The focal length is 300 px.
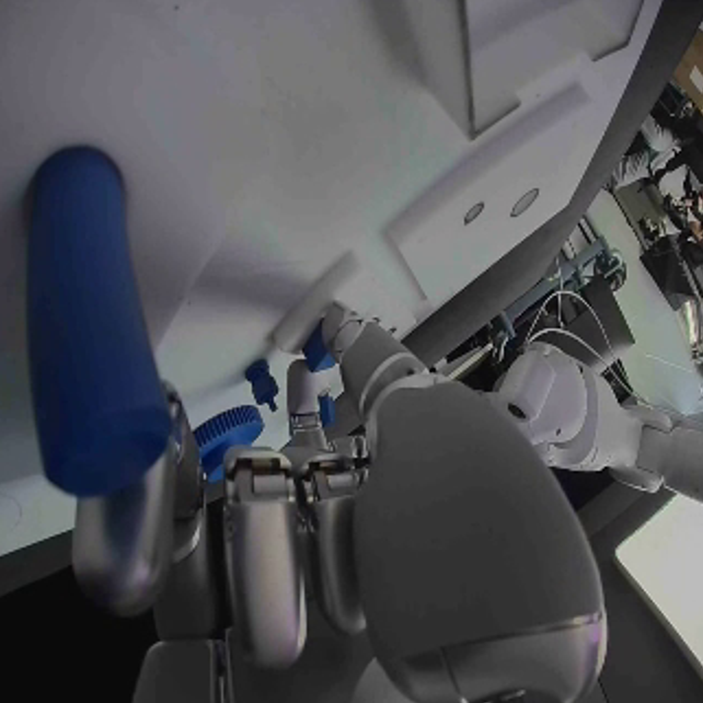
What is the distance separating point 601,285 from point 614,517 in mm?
1878

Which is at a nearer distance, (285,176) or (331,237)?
(285,176)

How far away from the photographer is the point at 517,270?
36.9 centimetres

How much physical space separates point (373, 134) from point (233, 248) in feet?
0.16

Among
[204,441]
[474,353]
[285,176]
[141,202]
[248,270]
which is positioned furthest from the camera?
[474,353]

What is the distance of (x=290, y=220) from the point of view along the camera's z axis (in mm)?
90

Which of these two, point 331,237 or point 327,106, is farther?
point 331,237

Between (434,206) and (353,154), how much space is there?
51mm

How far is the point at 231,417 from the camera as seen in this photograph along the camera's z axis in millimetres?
169

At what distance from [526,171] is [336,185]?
10.6 cm

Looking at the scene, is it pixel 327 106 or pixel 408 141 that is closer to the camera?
pixel 327 106

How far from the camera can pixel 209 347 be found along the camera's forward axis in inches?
4.47

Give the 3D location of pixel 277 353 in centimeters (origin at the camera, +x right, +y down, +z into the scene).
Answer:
(-4.0, 0.0, 15.7)

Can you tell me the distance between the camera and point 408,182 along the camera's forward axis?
10.7 cm

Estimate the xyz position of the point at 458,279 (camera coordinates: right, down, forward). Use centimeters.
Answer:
(8.3, -4.7, 22.0)

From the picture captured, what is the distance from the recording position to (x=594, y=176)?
218 mm

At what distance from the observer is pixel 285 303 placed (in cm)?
12.5

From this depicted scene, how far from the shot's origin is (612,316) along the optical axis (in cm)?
104.5

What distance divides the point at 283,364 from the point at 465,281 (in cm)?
16.1

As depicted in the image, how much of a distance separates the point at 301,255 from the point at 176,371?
0.204 feet

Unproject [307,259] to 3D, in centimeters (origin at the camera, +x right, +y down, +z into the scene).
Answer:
(-1.7, -2.8, 11.2)

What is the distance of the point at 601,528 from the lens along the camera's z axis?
175.0cm

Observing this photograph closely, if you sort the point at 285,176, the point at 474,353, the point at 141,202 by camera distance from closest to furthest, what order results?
1. the point at 141,202
2. the point at 285,176
3. the point at 474,353
